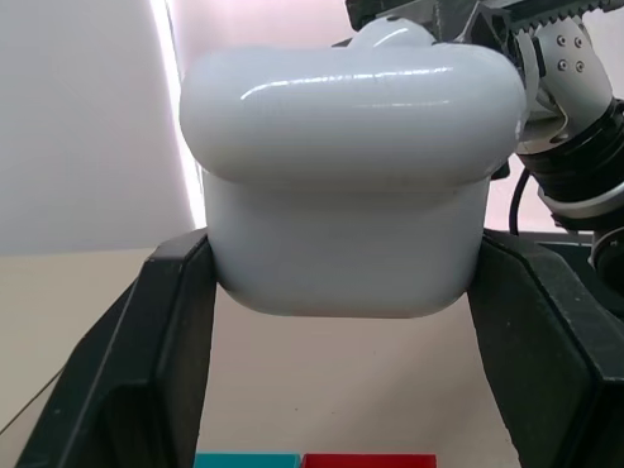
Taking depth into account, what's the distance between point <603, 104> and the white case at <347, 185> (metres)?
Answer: Close to 0.234 m.
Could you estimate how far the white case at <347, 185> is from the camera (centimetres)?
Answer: It's 7.5 cm away.
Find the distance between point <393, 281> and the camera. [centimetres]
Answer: Maybe 9.1 cm.
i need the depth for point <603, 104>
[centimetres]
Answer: Close to 25.2 cm.
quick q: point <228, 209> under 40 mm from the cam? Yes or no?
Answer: no
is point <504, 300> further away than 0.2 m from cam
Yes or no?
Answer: no
